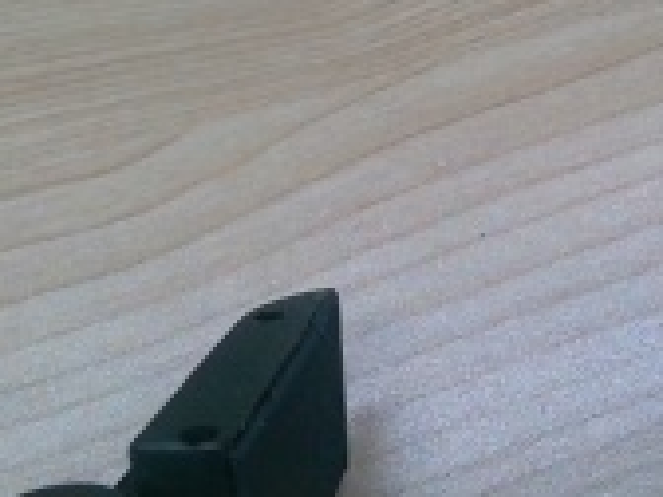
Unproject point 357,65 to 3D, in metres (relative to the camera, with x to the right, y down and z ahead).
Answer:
(0.005, -0.031, 0.149)

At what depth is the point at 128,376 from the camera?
0.124 metres

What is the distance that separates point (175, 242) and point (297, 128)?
0.089ft

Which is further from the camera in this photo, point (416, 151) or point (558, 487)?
point (416, 151)

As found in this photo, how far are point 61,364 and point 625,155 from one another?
0.290ft

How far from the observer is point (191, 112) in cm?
14.9

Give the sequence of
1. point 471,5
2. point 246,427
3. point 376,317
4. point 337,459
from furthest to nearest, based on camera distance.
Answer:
point 471,5
point 376,317
point 337,459
point 246,427

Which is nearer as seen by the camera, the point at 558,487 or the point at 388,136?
the point at 558,487

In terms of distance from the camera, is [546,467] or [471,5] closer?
[546,467]

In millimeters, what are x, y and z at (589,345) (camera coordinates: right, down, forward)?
(36, 13, 115)

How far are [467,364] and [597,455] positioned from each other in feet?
0.071

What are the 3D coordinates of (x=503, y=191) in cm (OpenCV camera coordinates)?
(2.7, -0.9, 13.1)

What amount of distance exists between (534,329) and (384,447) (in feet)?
0.087

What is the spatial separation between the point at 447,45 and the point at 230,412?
0.309ft

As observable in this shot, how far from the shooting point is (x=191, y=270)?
13.2cm

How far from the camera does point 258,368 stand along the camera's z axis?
80mm

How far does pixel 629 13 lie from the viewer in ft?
0.481

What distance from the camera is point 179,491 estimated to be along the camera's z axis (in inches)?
2.69

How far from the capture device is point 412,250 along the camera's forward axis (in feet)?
0.420

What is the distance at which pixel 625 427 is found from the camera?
4.23 inches

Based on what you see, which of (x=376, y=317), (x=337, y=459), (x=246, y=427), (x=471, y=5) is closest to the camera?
(x=246, y=427)

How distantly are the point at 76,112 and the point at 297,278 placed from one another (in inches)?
1.98

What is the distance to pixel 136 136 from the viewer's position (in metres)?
0.148
